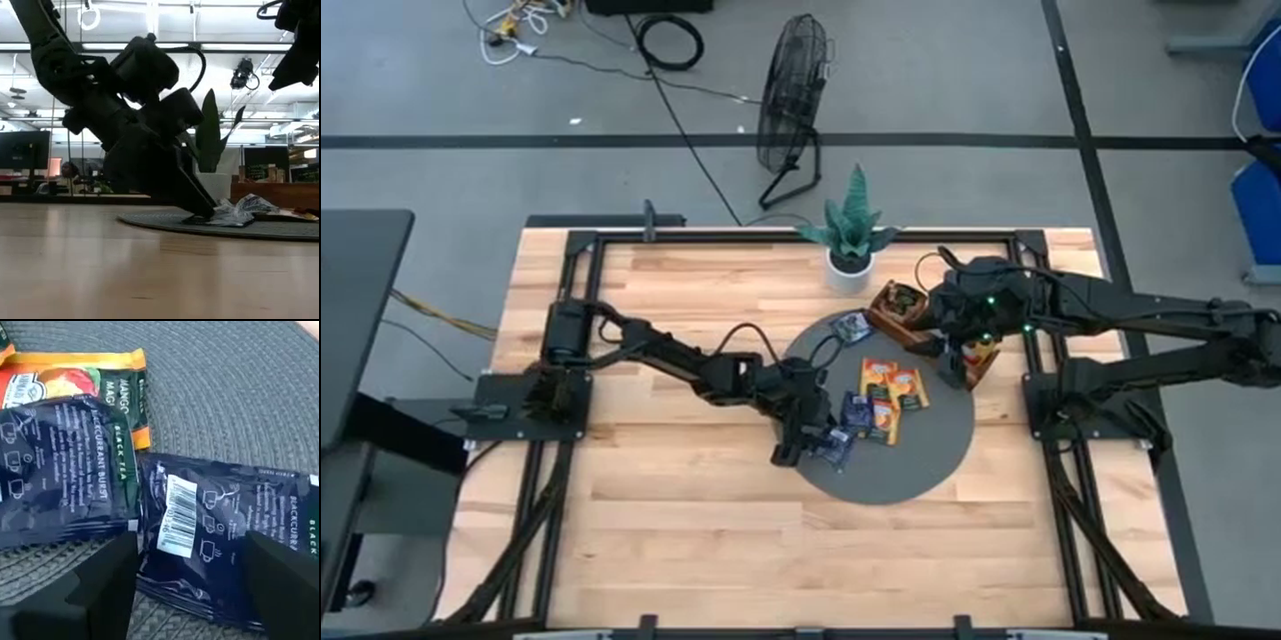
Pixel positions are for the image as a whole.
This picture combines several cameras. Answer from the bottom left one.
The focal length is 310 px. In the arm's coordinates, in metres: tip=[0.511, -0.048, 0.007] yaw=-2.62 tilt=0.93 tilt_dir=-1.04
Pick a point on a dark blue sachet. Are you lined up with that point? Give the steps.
Dark blue sachet: at (228, 533)
Spot straight below the gripper: (192, 547)
Offset right in the picture ≈ 0.013 m
Offset up in the picture ≈ 0.004 m
Picture right, in the arm's axes = (cos(yaw), sin(yaw)) = (cos(-2.62), sin(-2.62)) = (-0.867, -0.498)
Picture up, in the arm's axes = (-sin(yaw), cos(yaw)) = (0.498, -0.867)
Move = offset right × picture right + offset up × picture up = 0.013 × (-0.867, -0.498) + 0.004 × (0.498, -0.867) = (-0.009, -0.010) m
Target = tip + move = (0.511, -0.048) + (-0.009, -0.010) = (0.502, -0.058) m
Length of the move = √((-0.009)² + (-0.010)²) = 0.013 m
Lined up (within 0.02 m)? 0.013 < 0.02, so yes
